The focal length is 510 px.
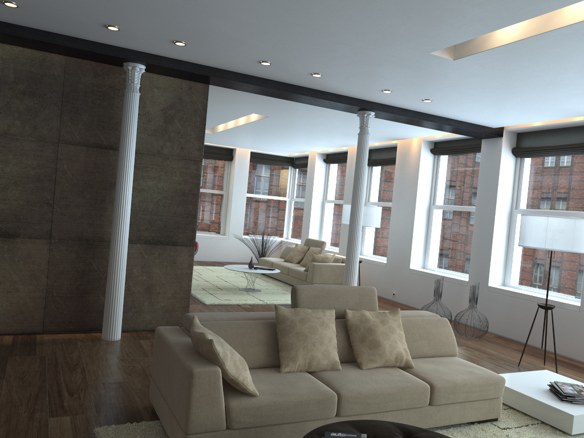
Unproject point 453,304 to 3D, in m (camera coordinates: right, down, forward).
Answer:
(2.59, 1.37, 8.14)

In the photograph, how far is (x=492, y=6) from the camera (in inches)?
132

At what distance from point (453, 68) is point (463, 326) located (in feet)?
14.4

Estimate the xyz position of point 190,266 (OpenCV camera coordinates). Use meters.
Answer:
(-1.19, 0.55, 5.93)

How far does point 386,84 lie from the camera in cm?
553

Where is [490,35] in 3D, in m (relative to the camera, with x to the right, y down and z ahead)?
(1.63, -1.51, 4.16)

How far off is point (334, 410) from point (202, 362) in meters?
0.94

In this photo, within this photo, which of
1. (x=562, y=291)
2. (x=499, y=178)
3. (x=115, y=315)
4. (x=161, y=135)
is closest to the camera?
(x=115, y=315)

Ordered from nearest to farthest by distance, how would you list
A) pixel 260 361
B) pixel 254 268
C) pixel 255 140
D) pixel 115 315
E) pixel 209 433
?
pixel 209 433
pixel 260 361
pixel 115 315
pixel 254 268
pixel 255 140

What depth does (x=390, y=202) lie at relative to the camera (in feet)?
34.0

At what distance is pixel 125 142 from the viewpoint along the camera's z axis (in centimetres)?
526

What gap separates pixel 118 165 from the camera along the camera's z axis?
5282 millimetres

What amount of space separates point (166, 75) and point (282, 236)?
9.04 meters

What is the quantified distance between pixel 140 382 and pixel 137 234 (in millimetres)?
1940

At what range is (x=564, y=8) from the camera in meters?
3.58

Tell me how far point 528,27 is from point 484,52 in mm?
452

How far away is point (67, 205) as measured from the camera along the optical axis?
5309mm

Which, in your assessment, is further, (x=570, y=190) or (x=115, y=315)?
(x=570, y=190)

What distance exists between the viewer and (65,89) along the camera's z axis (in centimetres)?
524

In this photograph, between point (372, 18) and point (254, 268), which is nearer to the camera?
point (372, 18)

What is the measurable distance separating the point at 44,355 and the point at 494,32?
190 inches

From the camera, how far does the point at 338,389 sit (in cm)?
336

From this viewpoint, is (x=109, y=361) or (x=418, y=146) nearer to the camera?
(x=109, y=361)
